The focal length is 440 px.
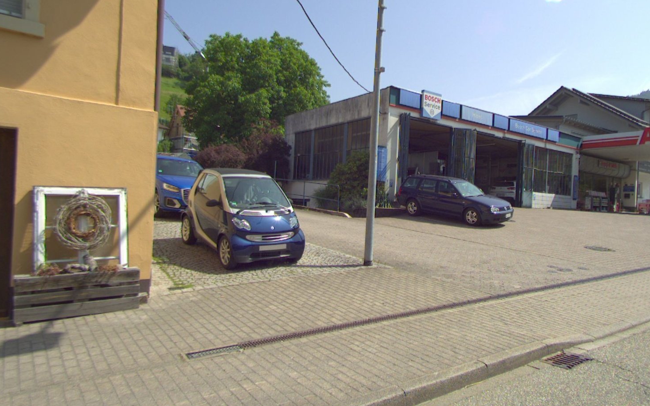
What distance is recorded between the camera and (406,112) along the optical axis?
748 inches

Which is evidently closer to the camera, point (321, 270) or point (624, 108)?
point (321, 270)

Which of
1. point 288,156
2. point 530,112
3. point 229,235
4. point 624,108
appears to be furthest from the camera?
point 530,112

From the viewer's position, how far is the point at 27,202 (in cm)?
516

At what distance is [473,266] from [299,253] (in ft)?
11.2

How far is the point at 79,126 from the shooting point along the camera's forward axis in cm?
541

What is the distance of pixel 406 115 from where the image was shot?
19108 millimetres

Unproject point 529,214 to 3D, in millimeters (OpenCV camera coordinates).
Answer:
(8943, 478, 18763)

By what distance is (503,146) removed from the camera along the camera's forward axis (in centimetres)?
2931

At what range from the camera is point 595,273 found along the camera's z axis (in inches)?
327

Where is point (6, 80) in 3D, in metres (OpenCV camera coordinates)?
(-3.49, -1.30, 5.05)

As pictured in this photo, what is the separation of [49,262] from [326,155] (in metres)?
19.2

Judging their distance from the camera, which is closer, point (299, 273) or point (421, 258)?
point (299, 273)

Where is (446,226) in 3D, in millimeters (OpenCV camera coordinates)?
(3904, 722, 13963)

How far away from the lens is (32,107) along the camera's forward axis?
5.14 metres

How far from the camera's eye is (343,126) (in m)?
22.5

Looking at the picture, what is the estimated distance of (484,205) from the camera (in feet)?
46.5

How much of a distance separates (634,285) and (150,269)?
8.10 meters

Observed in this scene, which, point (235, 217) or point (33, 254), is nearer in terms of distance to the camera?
point (33, 254)

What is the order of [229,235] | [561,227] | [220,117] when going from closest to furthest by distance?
1. [229,235]
2. [561,227]
3. [220,117]

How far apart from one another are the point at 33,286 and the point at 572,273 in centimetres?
870

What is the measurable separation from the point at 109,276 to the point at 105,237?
0.51 metres

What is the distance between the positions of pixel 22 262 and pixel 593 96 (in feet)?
129
